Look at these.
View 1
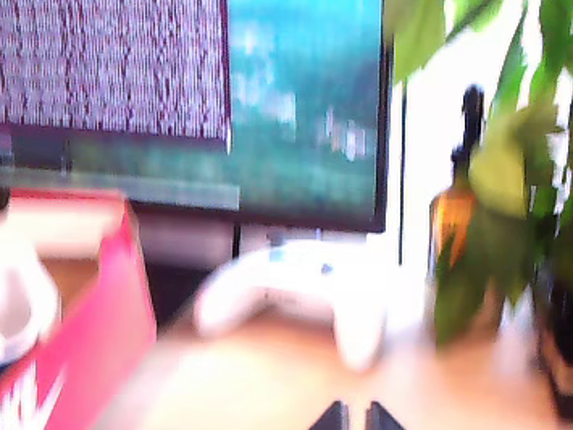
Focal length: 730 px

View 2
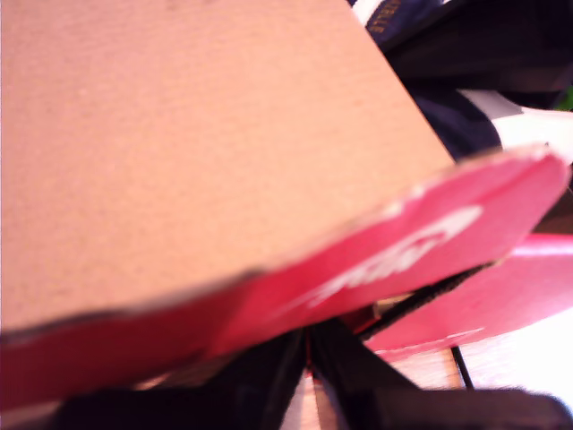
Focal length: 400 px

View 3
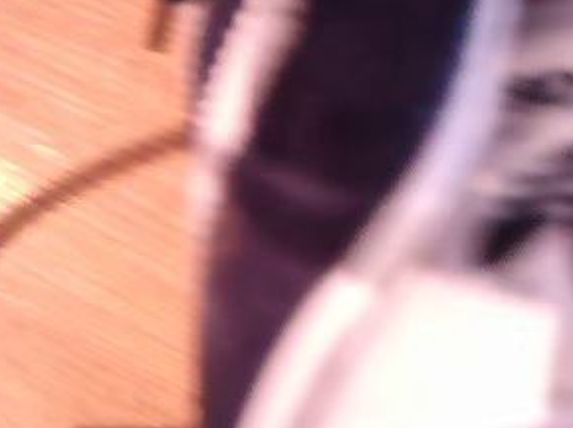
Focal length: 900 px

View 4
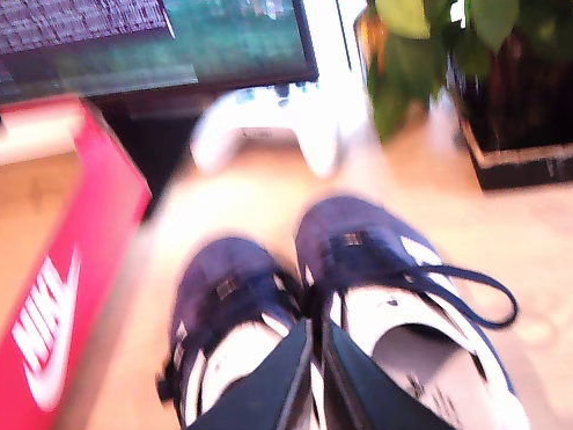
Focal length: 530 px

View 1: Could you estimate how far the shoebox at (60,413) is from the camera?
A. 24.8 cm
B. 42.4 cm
B.
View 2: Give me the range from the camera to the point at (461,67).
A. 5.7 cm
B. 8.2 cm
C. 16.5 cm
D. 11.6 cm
C.
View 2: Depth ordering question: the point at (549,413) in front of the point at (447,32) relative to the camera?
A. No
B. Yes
B.
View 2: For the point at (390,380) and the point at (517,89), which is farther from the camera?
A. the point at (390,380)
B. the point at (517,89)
B.
